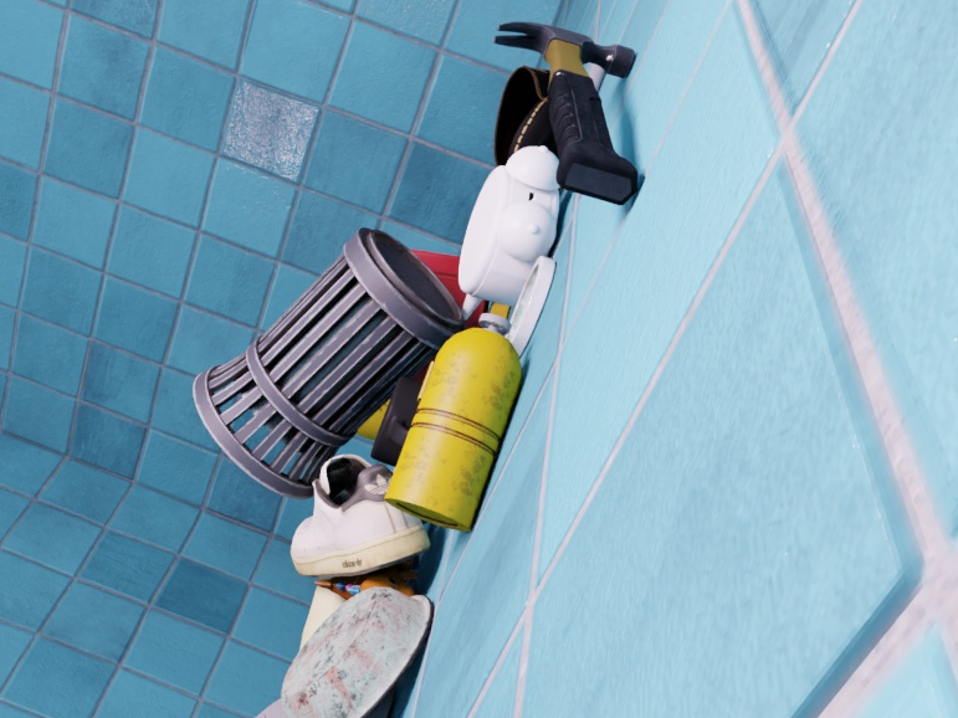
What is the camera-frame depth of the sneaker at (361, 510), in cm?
106.2
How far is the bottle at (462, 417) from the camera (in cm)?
87.9
